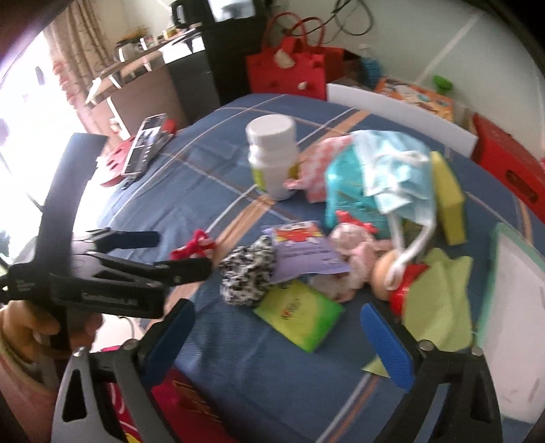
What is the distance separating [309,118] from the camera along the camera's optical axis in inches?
14.68

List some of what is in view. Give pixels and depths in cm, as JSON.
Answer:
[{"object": "green tissue pack", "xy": [300, 316], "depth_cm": 15.8}, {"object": "green cloth", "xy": [439, 307], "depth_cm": 14.1}, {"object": "yellow sponge", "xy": [447, 198], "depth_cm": 13.6}, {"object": "small doll", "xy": [357, 259], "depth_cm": 17.1}]

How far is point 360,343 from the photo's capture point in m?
0.159

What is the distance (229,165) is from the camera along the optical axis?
0.320 meters

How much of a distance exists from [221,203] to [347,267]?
0.190 m

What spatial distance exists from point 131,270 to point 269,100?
525 mm

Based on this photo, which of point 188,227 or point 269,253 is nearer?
point 269,253

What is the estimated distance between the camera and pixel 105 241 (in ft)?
0.480

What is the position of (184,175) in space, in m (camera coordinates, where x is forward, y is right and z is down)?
(0.324, -0.158, -0.111)

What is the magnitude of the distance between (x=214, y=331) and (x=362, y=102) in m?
0.556

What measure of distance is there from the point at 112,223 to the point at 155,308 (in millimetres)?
312

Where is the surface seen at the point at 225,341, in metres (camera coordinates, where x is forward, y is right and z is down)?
(0.176, -0.047, 0.094)

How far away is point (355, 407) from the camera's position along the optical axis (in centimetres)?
12.7

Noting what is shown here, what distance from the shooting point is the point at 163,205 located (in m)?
0.292

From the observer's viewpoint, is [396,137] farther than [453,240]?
No

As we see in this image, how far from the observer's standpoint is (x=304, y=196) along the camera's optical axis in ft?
0.862

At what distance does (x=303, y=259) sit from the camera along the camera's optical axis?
6.28 inches

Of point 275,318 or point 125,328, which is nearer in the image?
point 275,318
